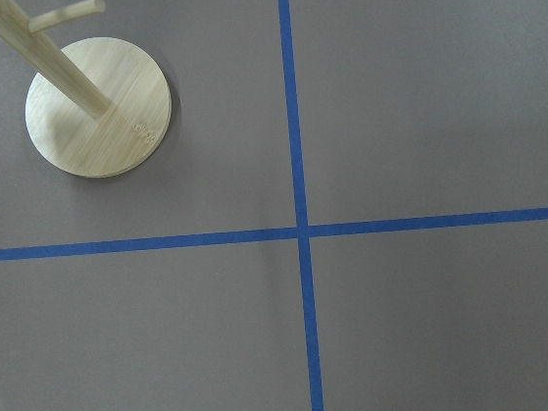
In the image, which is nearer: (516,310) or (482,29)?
(516,310)

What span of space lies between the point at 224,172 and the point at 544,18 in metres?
0.33

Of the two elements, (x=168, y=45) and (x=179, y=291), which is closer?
(x=179, y=291)

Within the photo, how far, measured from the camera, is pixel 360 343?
38.3cm

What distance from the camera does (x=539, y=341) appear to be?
38.2 centimetres

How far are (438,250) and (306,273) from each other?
11.6 centimetres

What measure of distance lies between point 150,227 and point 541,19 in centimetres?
40.5

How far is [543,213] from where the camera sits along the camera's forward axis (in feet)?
1.30

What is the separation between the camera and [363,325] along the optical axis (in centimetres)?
38.5

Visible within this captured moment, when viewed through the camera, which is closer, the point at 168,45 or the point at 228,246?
the point at 228,246

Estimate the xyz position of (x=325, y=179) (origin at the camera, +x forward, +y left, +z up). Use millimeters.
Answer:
(403, -46, 23)

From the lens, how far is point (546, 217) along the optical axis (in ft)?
1.30

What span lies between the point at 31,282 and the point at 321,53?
326mm

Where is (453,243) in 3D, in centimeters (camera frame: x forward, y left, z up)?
(39.4, -15.5, -3.3)

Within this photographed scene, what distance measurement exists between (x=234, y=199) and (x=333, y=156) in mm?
96

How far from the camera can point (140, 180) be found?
404 mm

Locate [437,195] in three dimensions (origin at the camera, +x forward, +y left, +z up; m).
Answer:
(0.400, -0.143, 0.009)

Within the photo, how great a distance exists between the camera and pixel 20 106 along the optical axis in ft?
1.36

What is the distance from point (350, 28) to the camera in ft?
1.38

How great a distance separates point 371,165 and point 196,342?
0.21 meters

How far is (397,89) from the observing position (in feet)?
1.35
